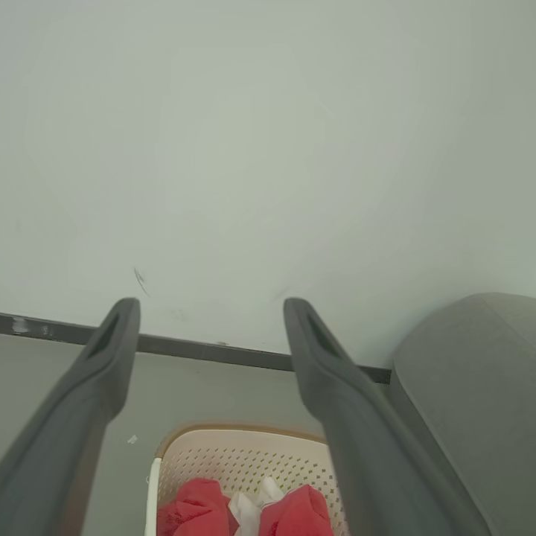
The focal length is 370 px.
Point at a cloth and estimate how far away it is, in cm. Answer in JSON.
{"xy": [296, 516], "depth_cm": 41.2}
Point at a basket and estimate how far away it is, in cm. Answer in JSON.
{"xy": [234, 455], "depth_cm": 47.9}
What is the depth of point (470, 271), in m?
0.68
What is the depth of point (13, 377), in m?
0.57
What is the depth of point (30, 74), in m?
0.43
